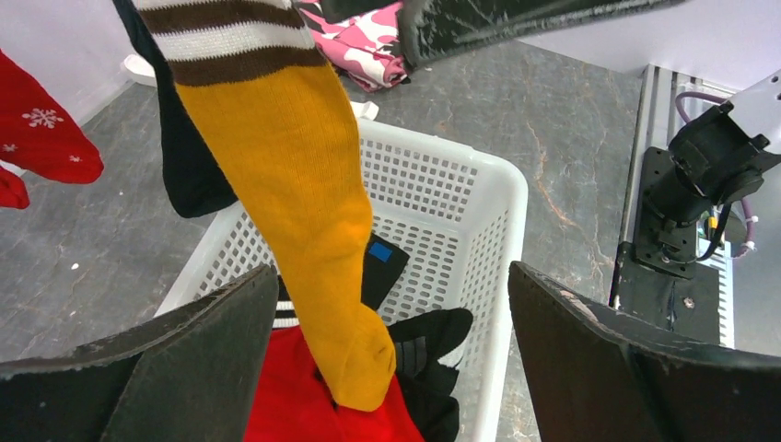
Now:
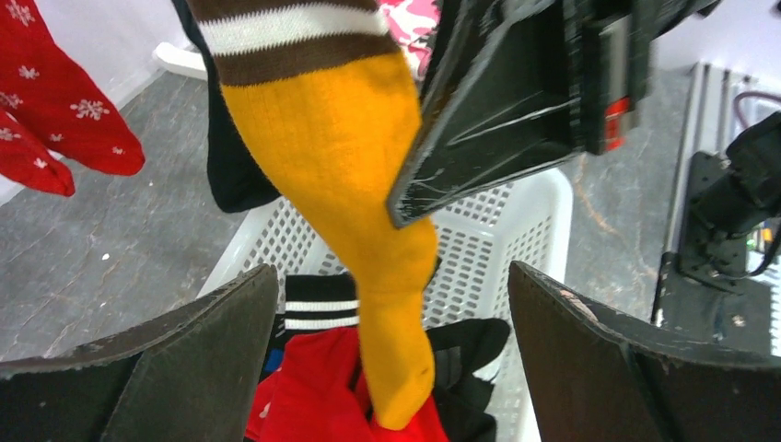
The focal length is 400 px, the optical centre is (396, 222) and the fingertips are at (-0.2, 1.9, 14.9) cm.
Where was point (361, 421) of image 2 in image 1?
[328, 409]
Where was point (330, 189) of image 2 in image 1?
[285, 185]
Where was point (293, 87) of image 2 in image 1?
[240, 88]
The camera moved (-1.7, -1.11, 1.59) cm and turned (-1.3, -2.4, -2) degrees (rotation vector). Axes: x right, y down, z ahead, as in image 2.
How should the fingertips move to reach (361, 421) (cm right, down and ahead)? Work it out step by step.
Same point in image 1: (328, 409)
Lens distortion: small
Corrected for the turn = (328, 409) rotated by (1.3, 2.4, 2) degrees = (340, 395)
Parallax in y = 395 - 421 = -26 px
Pixels from centre = 395 - 222 = 173 px
Depth = (focal length · move down - pixels from centre · move ahead) / parallax = (400 · (-1.11) - 173 · 1.59) / (-26) = (-444 - 275.07) / (-26) = -719.07 / (-26) = 27.7 cm
Right of the camera = (x - centre x) · depth / focal length = (361 - 396) · 27.7 / 400 = -2.4 cm
Down from the camera = (y - centre y) · depth / focal length = (421 - 222) · 27.7 / 400 = 13.8 cm
Offset = (right, down, depth) - fingertips = (-2.4, 13.8, 27.7) - (-0.2, 1.9, 14.9) = (-2.2, 11.9, 12.8) cm
Between the fingers? no
